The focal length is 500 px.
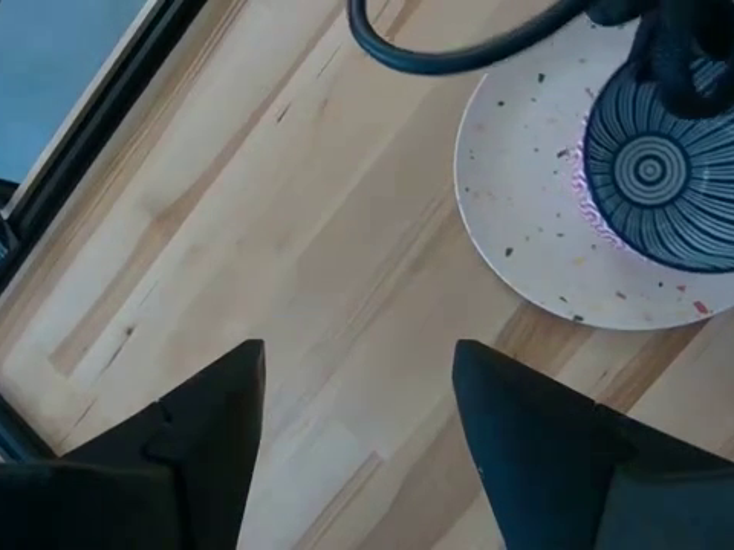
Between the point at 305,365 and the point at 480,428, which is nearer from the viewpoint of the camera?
the point at 480,428

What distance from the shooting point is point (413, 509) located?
326 mm

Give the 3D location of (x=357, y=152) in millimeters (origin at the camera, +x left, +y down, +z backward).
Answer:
(8, -85, -345)

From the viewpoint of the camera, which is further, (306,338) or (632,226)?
(306,338)

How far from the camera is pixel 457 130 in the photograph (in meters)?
0.336

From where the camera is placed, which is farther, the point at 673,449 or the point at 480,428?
the point at 480,428

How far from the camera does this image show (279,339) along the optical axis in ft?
1.131

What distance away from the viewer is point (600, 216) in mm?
318

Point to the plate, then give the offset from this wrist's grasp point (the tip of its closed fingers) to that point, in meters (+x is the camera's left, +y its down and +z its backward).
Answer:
[522,199], offset (-0.097, -0.069, -0.216)

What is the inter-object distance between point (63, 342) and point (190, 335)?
0.367ft

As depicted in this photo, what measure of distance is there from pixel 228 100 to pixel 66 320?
0.703 ft

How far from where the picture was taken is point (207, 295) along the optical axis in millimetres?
356

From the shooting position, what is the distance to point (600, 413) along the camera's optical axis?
7.5cm

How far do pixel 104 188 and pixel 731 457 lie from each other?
459mm

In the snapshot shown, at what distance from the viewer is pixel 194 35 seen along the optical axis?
14.44 inches

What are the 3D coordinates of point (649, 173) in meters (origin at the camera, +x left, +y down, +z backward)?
(-0.157, -0.057, -0.291)

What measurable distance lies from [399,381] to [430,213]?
0.114m

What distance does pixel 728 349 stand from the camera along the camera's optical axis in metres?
0.307
